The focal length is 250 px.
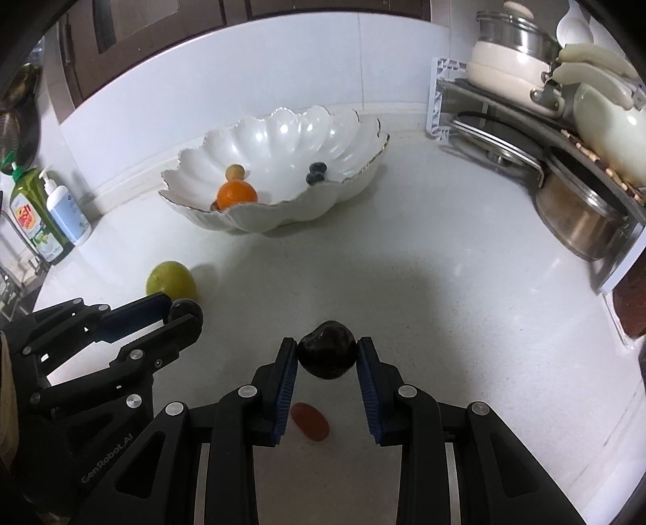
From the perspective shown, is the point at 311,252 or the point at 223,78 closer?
the point at 311,252

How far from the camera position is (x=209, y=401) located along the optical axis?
0.157 meters

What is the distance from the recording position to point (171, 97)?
0.273 metres

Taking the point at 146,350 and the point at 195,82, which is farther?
the point at 195,82

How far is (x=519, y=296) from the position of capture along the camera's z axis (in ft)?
0.613

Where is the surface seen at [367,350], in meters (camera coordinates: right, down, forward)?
(0.018, 0.032, 0.106)

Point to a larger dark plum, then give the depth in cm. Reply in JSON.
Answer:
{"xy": [328, 354], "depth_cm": 11.1}

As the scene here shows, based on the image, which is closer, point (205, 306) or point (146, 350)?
point (146, 350)

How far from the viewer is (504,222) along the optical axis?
248 mm

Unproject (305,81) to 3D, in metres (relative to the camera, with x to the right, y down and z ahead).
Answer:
(-0.037, -0.331, 0.323)

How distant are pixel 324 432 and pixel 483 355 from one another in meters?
0.132

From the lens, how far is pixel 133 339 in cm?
18.8

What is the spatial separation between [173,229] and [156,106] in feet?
0.801

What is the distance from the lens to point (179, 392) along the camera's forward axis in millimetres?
160

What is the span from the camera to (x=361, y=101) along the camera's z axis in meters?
0.369

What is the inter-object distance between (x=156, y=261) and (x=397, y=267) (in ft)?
0.904

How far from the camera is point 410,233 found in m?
0.244

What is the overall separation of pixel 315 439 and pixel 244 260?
176mm
